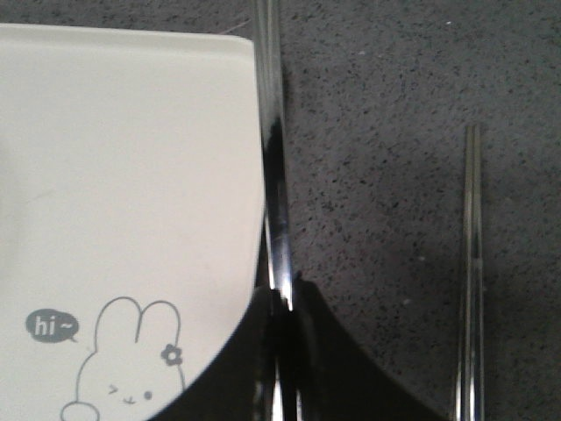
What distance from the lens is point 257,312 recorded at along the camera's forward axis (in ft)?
0.319

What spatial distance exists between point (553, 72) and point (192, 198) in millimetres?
215

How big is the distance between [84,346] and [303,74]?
197 mm

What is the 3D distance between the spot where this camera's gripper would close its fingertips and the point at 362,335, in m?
0.119

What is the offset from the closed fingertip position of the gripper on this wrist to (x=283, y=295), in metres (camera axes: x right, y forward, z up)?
(-0.001, 0.000, 0.006)

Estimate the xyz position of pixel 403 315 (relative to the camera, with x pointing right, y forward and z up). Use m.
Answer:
(0.065, 0.223, -0.059)

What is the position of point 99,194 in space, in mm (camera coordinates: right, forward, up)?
(-105, 255, 4)

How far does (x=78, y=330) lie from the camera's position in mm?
238

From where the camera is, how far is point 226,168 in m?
0.250

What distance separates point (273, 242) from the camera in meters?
0.150

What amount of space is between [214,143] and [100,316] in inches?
4.53

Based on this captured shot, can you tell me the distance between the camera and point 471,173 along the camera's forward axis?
23.3 centimetres

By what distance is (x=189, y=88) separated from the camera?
263mm

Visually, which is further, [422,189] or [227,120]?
[227,120]

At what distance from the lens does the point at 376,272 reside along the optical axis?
22.9 cm

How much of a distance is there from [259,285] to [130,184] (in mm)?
96

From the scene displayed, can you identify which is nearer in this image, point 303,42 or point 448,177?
point 448,177

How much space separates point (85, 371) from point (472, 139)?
243mm

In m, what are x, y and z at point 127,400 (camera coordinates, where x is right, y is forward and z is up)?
(-0.078, 0.227, -0.104)

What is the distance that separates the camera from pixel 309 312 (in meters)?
0.096

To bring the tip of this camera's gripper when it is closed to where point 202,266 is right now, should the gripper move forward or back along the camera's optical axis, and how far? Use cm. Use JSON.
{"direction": "forward", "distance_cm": 12.2}

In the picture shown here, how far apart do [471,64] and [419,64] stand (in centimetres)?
2.8

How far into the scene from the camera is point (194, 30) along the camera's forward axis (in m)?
0.273

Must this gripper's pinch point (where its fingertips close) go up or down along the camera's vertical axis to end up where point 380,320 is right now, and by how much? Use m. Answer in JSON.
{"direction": "down", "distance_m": 0.030}

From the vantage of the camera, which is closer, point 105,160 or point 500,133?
point 500,133
